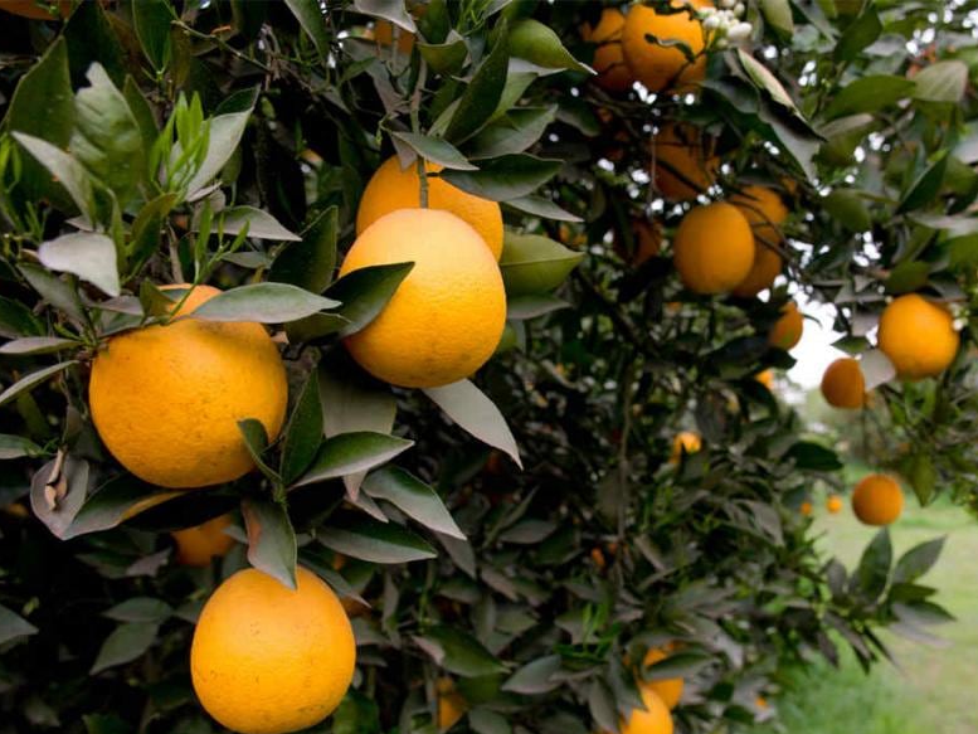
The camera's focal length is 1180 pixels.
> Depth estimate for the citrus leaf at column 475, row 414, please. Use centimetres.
around 55.3 centimetres
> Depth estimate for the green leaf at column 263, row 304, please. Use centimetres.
around 47.1 centimetres
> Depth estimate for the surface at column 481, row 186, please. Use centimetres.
around 57.6 centimetres
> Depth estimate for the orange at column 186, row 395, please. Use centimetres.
around 47.5 centimetres
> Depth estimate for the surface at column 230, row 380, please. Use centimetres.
around 48.7 centimetres
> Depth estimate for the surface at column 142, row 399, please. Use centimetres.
around 47.7 centimetres
